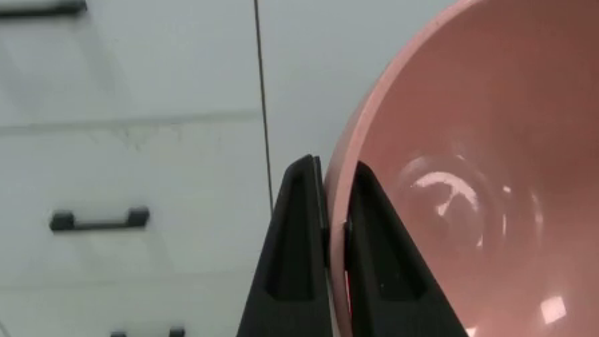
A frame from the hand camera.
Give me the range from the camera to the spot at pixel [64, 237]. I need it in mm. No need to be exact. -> 499mm
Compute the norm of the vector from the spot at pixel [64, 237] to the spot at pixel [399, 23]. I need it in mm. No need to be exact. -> 424mm
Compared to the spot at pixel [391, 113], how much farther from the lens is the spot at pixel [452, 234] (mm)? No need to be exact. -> 25mm
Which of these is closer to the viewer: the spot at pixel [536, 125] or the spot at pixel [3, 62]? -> the spot at pixel [536, 125]
